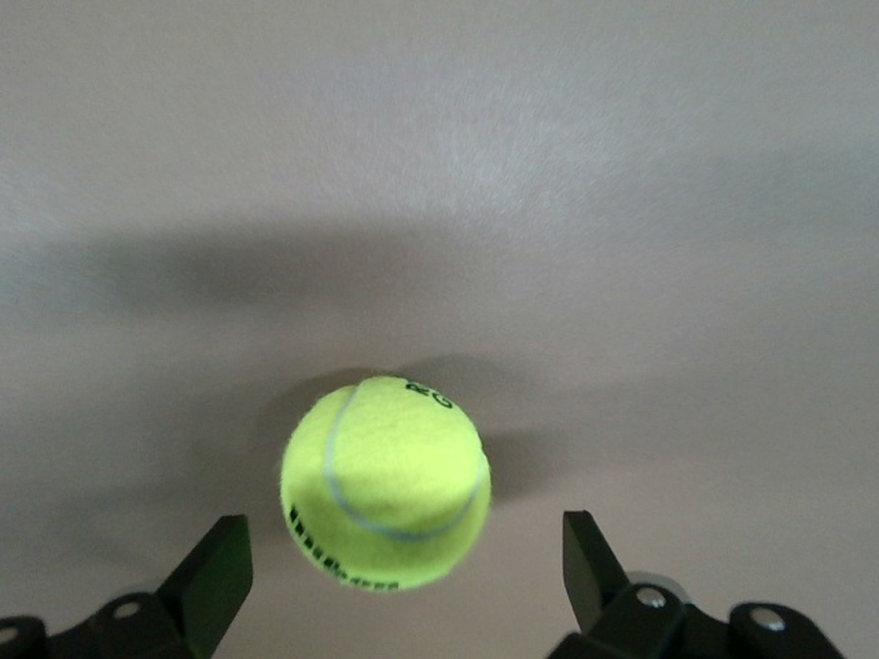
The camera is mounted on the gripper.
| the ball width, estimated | 6.2 cm |
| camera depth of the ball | 14.6 cm |
